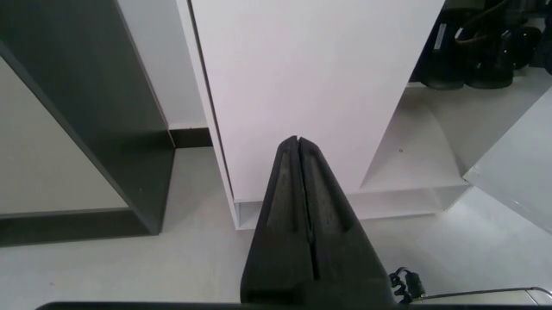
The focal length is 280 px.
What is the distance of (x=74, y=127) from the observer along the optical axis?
1.132 feet

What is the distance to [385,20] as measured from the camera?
27.6 cm

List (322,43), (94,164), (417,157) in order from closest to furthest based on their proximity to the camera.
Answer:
(322,43), (94,164), (417,157)

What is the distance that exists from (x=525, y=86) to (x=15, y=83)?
63.1cm

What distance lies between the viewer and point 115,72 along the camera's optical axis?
453mm

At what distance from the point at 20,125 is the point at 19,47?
100mm

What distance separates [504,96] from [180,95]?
60.0cm

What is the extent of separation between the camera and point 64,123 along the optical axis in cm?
33.3

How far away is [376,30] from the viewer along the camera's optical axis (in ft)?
0.93

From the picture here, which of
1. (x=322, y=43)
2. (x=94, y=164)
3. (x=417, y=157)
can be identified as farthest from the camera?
(x=417, y=157)

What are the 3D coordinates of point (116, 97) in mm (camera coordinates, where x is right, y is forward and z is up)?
(-258, 451, 100)

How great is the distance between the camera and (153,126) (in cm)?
60.3

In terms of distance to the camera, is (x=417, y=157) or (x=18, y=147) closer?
(x=18, y=147)

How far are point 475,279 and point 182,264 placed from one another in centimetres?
57.8

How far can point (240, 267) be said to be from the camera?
1.830 feet

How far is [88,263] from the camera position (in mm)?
556

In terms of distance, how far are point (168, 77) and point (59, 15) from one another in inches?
10.18

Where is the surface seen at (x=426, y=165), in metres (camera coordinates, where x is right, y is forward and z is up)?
(0.288, 0.538, -0.012)

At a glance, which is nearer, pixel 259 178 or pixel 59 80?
pixel 59 80

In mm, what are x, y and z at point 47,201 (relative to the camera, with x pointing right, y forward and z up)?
(-374, 454, -69)

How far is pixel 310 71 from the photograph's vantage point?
1.019ft

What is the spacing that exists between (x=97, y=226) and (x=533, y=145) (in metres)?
0.78

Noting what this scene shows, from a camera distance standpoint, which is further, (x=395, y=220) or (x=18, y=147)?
(x=395, y=220)
